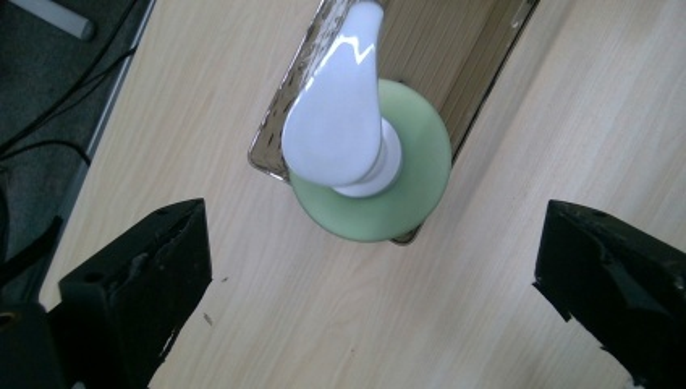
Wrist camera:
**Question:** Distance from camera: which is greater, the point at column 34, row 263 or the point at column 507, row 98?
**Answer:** The point at column 34, row 263

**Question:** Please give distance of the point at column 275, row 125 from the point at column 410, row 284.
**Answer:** About 20.0 cm

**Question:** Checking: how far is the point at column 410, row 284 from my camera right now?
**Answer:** About 35.0 cm

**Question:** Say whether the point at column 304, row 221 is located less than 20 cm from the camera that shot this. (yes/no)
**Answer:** No

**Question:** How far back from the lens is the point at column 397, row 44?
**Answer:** About 34.6 cm

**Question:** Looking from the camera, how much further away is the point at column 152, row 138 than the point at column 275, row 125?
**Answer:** About 9.9 cm

